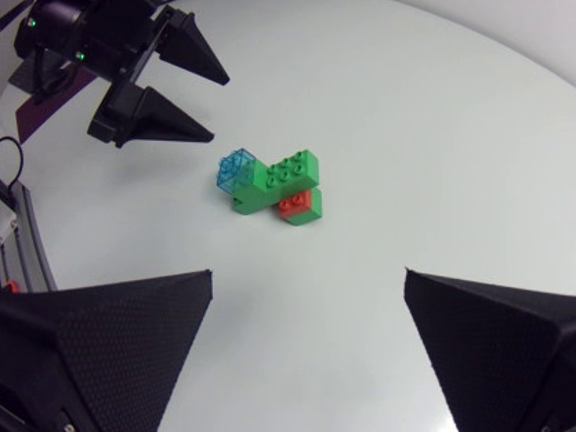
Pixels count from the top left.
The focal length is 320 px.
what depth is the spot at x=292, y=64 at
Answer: That's 47.6cm.
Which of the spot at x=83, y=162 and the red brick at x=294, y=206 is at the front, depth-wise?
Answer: Pretty sure it's the red brick at x=294, y=206.
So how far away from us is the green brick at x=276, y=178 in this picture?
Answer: Around 29.6cm.
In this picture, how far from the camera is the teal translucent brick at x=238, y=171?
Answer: It's about 28.6cm away.
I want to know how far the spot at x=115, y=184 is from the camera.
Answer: Close to 39.0cm.
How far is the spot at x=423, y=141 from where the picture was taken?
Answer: Roughly 35.9cm from the viewpoint.
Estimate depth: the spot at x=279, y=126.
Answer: 40.1cm.
